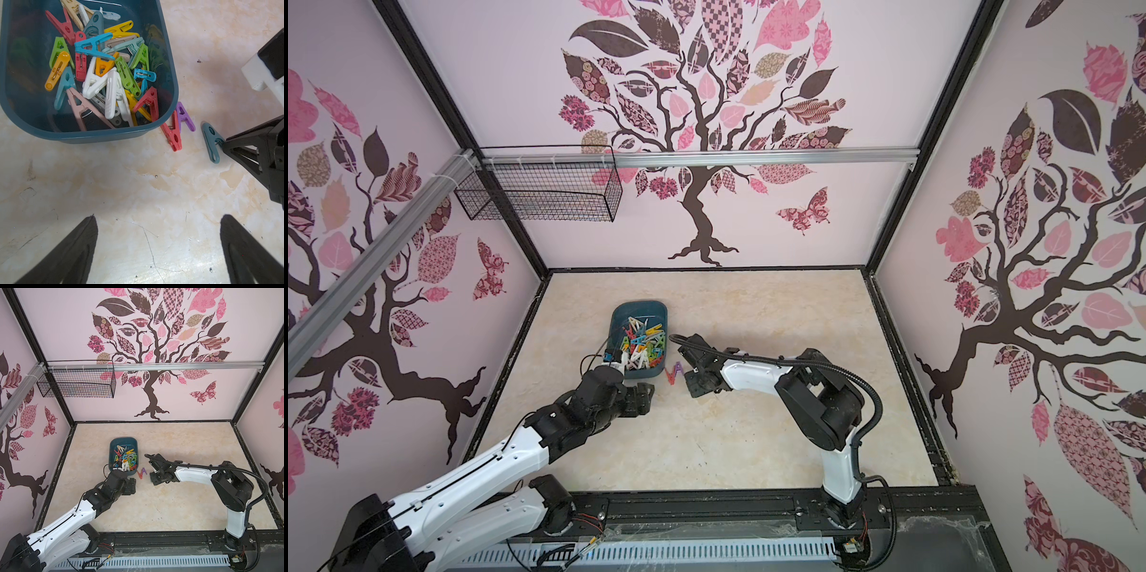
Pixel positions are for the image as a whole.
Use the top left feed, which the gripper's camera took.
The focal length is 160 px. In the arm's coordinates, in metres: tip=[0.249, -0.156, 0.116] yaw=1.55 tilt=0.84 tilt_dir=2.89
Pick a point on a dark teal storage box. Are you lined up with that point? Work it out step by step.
Dark teal storage box: at (1, 73)
Spot straight below the gripper: (134, 213)
Gap right in the picture ~ -0.124 m
Gap up in the picture ~ 0.107 m
Picture right, in the arm's axes = (cos(yaw), sin(yaw)) = (cos(1.55), sin(1.55)) = (0.021, 1.000)
Picture up, in the arm's axes = (-sin(yaw), cos(yaw)) = (-1.000, 0.021)
Move = gap right * picture right + gap up * picture up = -0.124 * (0.021, 1.000) + 0.107 * (-1.000, 0.021) = (-0.110, -0.122) m
Goal = tip + move = (0.249, -0.156) + (-0.110, -0.122) = (0.139, -0.278) m
Length of the move = sqrt((-0.110)**2 + (-0.122)**2) = 0.164 m
Lined up (within 0.02 m)? 0.164 >= 0.02, so no
